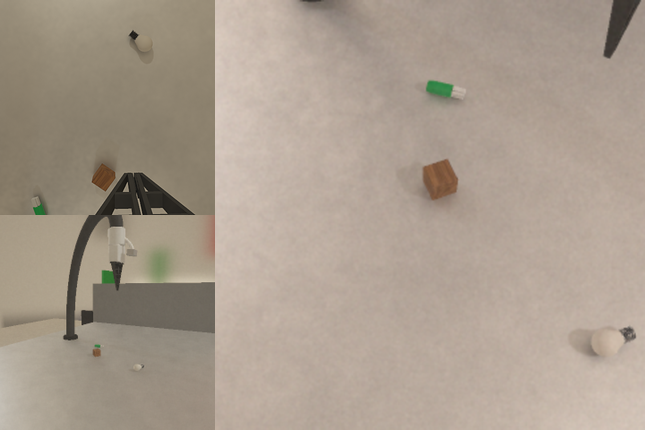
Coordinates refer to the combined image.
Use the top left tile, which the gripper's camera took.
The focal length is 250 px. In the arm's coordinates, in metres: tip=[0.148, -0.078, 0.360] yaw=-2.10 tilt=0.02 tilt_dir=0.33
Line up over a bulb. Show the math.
Bulb: at (141, 41)
Going straight down, the gripper lands at: (120, 107)
Error right in the picture ≈ 0.035 m
Error up in the picture ≈ 0.110 m
Picture right, in the arm's axes = (cos(yaw), sin(yaw)) = (cos(-2.10), sin(-2.10)) = (-0.505, -0.863)
Picture up, in the arm's axes = (-sin(yaw), cos(yaw)) = (0.863, -0.505)
Move = error right × picture right + error up × picture up = 0.035 × (-0.505, -0.863) + 0.110 × (0.863, -0.505) = (0.077, -0.086) m
Target = tip + move = (0.148, -0.078) + (0.077, -0.086) = (0.225, -0.164) m
Length of the move = √(0.077² + (-0.086)²) = 0.115 m
Lined up already (within 0.02 m)? 0.115 ≥ 0.02, so no
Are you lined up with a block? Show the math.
Block: at (103, 177)
Going straight down, the gripper lands at: (120, 107)
Error right in the picture ≈ -0.029 m
Error up in the picture ≈ -0.117 m
Picture right, in the arm's axes = (cos(yaw), sin(yaw)) = (cos(-2.10), sin(-2.10)) = (-0.505, -0.863)
Picture up, in the arm's axes = (-sin(yaw), cos(yaw)) = (0.863, -0.505)
Move = error right × picture right + error up × picture up = -0.029 × (-0.505, -0.863) + (-0.117) × (0.863, -0.505) = (-0.086, 0.084) m
Target = tip + move = (0.148, -0.078) + (-0.086, 0.084) = (0.062, 0.006) m
Length of the move = √((-0.086)² + 0.084²) = 0.120 m
Lined up (within 0.02 m)? 0.120 ≥ 0.02, so no
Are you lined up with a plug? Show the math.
Plug: at (37, 206)
Going straight down, the gripper lands at: (120, 107)
Error right in the picture ≈ -0.148 m
Error up in the picture ≈ -0.177 m
Picture right, in the arm's axes = (cos(yaw), sin(yaw)) = (cos(-2.10), sin(-2.10)) = (-0.505, -0.863)
Picture up, in the arm's axes = (-sin(yaw), cos(yaw)) = (0.863, -0.505)
Move = error right × picture right + error up × picture up = -0.148 × (-0.505, -0.863) + (-0.177) × (0.863, -0.505) = (-0.078, 0.217) m
Target = tip + move = (0.148, -0.078) + (-0.078, 0.217) = (0.070, 0.139) m
Length of the move = √((-0.078)² + 0.217²) = 0.231 m
Lined up (within 0.02 m)? 0.231 ≥ 0.02, so no
